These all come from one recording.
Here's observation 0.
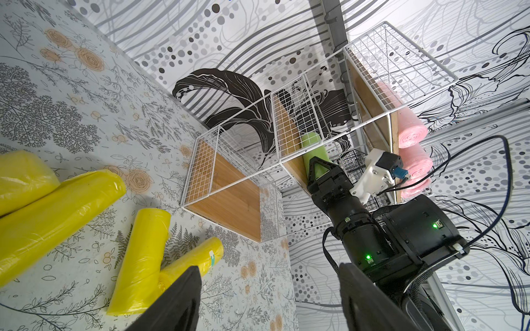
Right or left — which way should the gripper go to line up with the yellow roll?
Left

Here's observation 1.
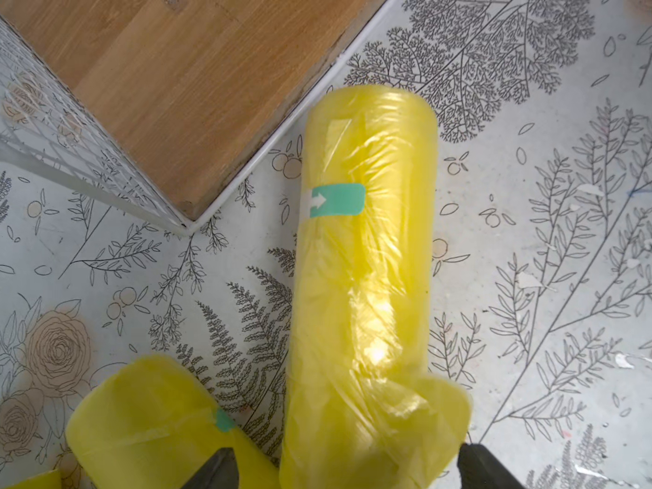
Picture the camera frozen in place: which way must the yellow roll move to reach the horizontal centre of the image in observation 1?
Right

